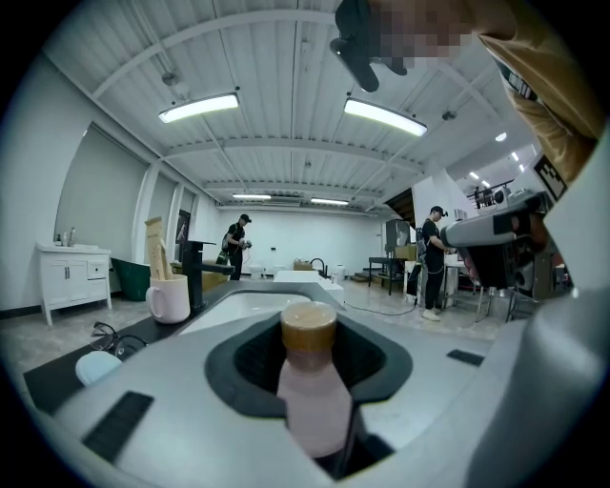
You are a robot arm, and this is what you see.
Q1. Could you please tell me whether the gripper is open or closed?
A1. Closed around an object

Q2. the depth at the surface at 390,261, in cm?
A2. 307 centimeters

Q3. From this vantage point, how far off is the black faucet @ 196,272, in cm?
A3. 31 centimeters

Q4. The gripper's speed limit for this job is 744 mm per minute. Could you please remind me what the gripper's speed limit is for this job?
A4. The gripper's speed limit is 744 mm per minute.

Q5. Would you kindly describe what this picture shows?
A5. A gripper holds a pinkish bottle with a tan cap near a sink in a large white room, where two people in dark clothes and caps stand in the background.

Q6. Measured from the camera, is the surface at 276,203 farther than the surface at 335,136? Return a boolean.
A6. True

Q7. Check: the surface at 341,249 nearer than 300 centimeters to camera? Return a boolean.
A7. False

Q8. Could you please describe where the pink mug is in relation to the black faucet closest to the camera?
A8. The pink mug is next to the black faucet, on its left.

